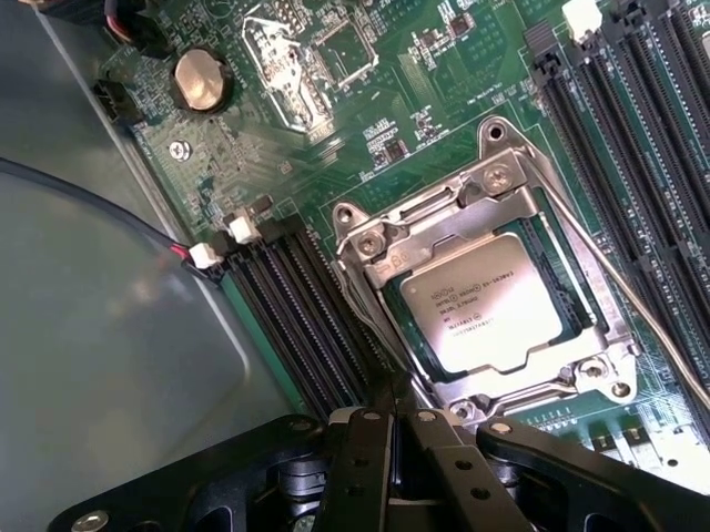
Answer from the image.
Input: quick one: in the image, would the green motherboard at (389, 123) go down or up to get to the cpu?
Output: Down.
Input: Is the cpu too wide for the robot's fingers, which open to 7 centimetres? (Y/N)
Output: N.
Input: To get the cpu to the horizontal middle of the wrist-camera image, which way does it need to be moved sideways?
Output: Left.
